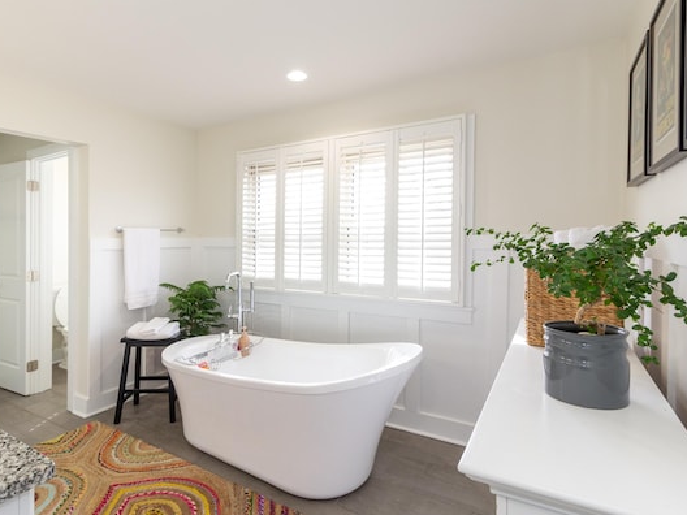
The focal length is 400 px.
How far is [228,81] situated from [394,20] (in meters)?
1.25

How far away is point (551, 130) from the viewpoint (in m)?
2.43

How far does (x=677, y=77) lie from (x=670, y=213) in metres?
0.40

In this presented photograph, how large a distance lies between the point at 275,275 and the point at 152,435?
1.48m

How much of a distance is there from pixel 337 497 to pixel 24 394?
9.99 feet

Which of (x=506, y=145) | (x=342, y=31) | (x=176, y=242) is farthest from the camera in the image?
(x=176, y=242)

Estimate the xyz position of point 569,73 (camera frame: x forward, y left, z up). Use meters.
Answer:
(2.37, -1.28, 1.05)

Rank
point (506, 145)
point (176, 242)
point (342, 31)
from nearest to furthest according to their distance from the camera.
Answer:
point (342, 31) < point (506, 145) < point (176, 242)

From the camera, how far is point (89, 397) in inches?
119

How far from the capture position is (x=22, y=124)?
8.40ft

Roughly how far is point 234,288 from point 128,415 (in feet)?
4.30

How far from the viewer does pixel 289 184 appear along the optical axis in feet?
10.8

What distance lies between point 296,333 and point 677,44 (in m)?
2.78

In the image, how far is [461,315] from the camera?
8.76 ft

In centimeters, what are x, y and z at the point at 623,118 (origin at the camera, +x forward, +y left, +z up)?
(224, -149, 74)

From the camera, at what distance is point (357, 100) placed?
9.84 ft

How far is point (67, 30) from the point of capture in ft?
6.44

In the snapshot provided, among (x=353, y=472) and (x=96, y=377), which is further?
(x=96, y=377)

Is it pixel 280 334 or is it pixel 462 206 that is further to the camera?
pixel 280 334

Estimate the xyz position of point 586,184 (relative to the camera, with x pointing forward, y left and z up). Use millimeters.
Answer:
(2357, -1359, 416)

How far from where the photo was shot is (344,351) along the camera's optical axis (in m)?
2.72

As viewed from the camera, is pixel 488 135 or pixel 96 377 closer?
pixel 488 135

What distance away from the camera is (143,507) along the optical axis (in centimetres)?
202
